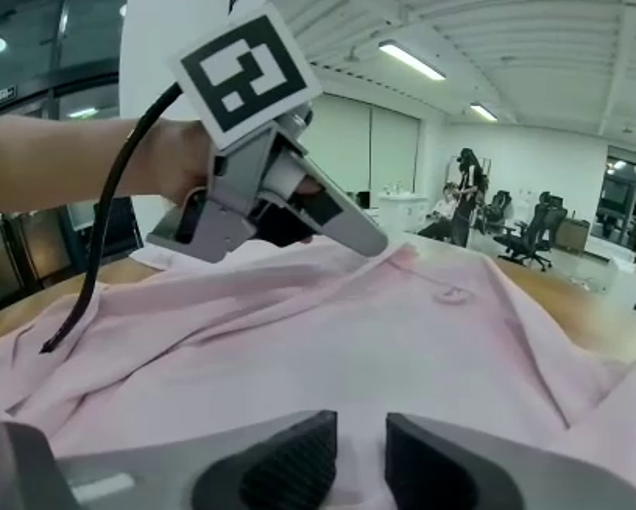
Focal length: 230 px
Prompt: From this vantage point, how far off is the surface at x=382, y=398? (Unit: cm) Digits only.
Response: 11.4

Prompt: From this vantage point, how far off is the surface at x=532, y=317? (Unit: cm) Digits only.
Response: 12.5

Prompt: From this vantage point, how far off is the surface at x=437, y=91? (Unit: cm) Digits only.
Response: 395.6

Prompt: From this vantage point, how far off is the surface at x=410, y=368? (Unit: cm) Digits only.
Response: 13.2

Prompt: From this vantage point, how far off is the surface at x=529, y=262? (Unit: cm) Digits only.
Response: 285.4

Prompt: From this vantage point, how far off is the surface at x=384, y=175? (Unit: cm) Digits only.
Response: 515.2

